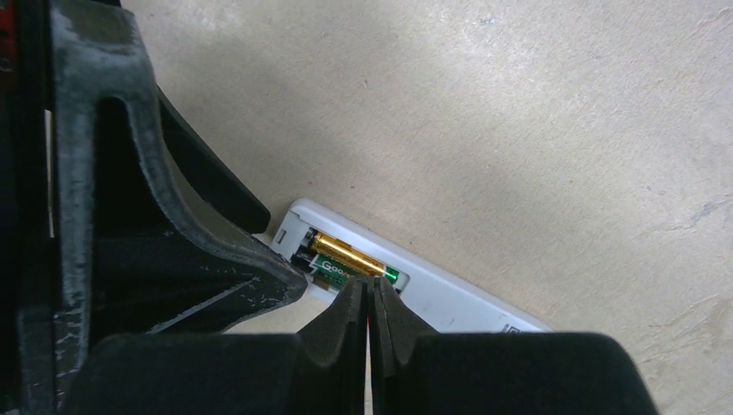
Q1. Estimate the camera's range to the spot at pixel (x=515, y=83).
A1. Roughly 0.174 m

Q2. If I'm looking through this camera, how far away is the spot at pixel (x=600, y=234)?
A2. Roughly 0.194 m

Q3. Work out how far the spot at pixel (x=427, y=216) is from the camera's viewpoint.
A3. Roughly 0.185 m

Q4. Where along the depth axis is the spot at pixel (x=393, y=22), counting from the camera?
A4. Roughly 0.164 m

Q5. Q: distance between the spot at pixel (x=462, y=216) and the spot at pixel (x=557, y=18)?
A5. Roughly 0.100 m

